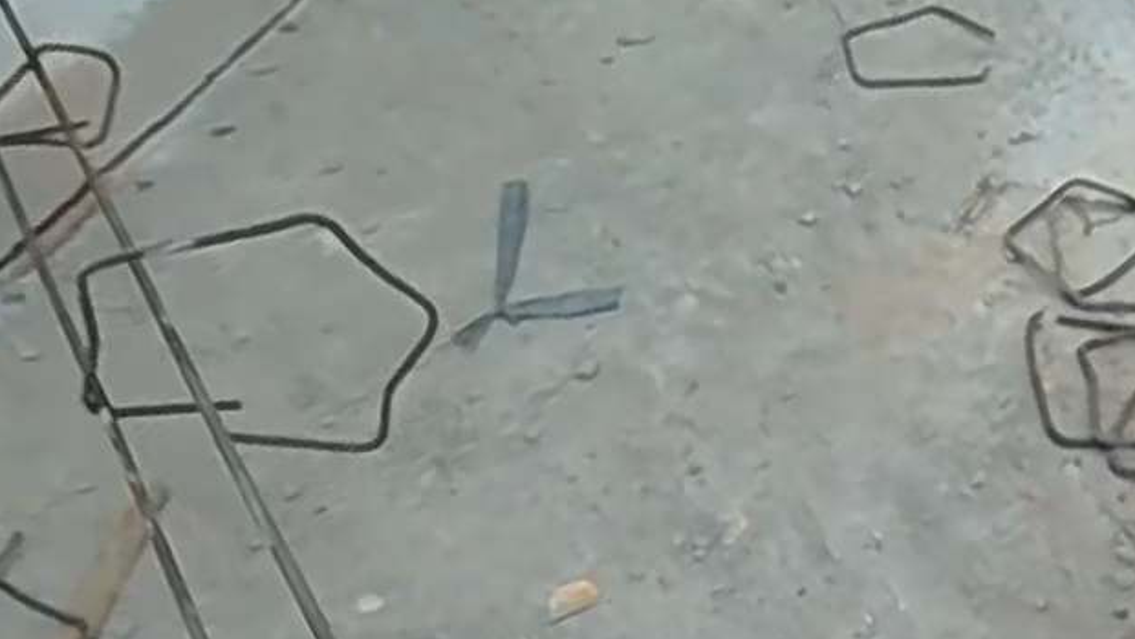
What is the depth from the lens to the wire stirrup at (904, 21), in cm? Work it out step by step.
Edge pixels: (839, 40), (996, 36)
Physical size across the line of sight ≈ 11.7 cm
Apparent size = √((996 − 839)² + (40 − 36)²) = 157 px
Focal length ≈ 1360 px
Distance = focal length × physical size ÷ apparent size = 1360 × 11.7 ÷ 157 = 101.4 cm
